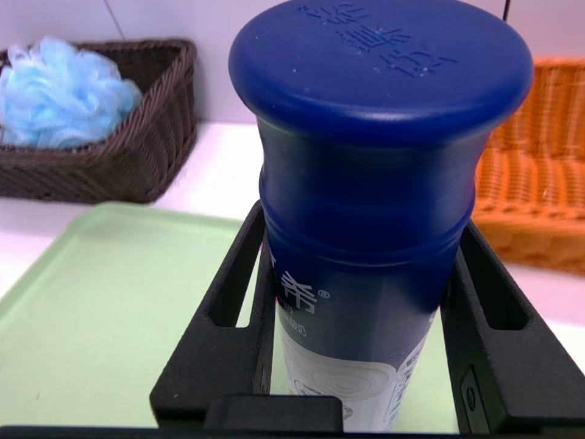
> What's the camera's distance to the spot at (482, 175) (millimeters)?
Somewhere near 353 mm.
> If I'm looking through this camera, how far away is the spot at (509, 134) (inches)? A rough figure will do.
Looks like 14 in.
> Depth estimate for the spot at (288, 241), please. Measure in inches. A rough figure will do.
Somewhere near 3 in.
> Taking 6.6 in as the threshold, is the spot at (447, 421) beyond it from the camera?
Yep.
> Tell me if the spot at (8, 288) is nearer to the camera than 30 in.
Yep.
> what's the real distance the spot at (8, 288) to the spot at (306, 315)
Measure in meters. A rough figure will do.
It's about 0.40 m.
